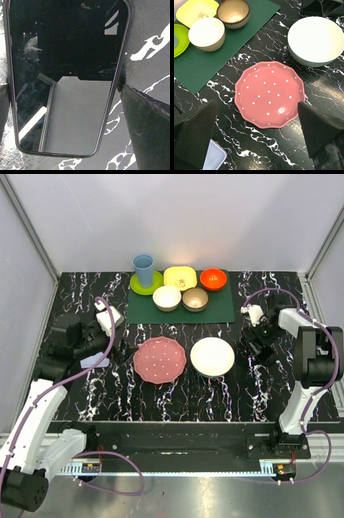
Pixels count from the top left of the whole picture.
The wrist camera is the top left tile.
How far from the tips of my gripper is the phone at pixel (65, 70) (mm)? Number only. 24
